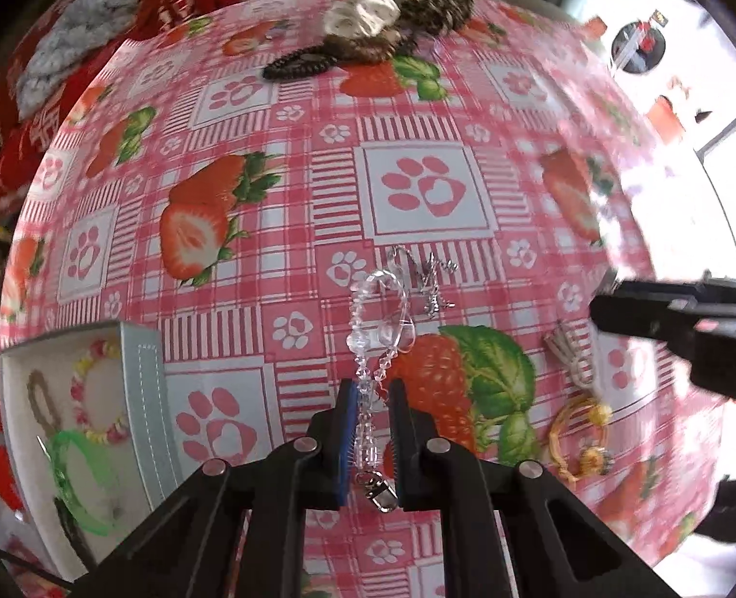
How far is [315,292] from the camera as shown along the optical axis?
172mm

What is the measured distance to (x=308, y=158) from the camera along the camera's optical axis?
198mm

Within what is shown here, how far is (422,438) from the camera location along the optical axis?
7.9 cm

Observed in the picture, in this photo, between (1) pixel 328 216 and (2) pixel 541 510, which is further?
(1) pixel 328 216

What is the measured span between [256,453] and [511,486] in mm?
141

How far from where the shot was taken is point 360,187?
19.1 cm

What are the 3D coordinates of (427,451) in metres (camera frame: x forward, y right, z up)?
(0.069, 0.015, -0.039)

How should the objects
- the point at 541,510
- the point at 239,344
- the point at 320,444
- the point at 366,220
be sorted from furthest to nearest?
the point at 366,220
the point at 239,344
the point at 320,444
the point at 541,510

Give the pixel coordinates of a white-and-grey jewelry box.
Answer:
(144, 392)

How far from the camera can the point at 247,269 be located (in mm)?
177

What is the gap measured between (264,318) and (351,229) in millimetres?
76

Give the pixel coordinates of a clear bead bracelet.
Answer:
[365,329]

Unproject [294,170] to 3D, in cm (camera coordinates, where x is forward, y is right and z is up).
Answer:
(19.5, -5.3, 9.3)

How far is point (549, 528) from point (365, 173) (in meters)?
0.21

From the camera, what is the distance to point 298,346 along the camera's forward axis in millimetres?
164

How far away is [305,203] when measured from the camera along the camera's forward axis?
0.19 meters

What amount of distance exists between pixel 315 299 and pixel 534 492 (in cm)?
14.6

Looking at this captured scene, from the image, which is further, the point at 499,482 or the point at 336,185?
the point at 336,185

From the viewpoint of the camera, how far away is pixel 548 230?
189 mm
